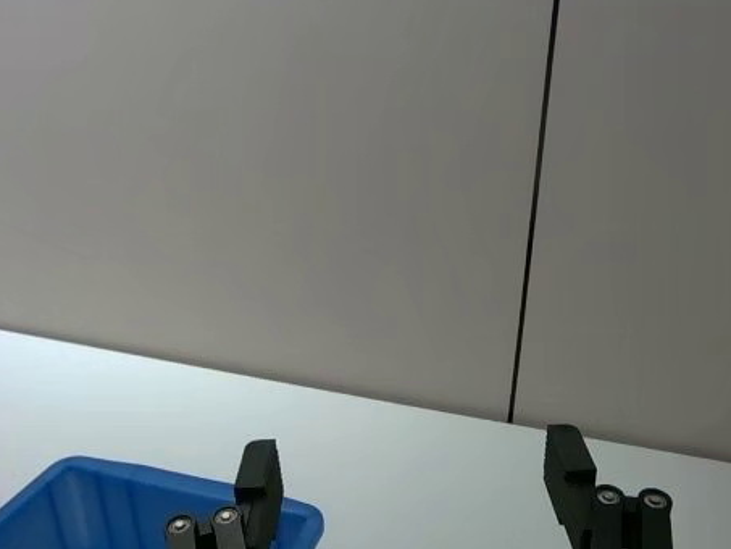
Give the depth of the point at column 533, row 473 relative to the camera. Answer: 20 in
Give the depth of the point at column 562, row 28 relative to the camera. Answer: 18 in
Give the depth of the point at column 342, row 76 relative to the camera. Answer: 20 in
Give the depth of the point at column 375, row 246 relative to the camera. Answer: 22 in
